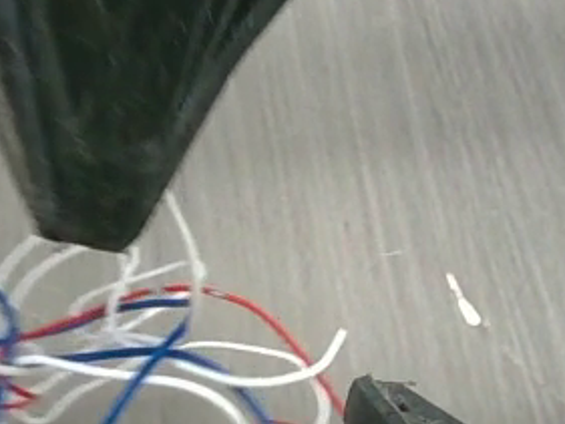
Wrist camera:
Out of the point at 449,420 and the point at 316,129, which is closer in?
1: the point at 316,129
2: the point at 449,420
2
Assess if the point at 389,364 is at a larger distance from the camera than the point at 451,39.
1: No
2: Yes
1
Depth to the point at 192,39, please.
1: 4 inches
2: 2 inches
1
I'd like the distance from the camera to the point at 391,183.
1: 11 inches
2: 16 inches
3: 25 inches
2
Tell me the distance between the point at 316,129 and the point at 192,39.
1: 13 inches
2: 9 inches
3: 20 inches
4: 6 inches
1
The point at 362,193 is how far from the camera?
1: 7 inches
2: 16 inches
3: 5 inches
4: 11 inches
2
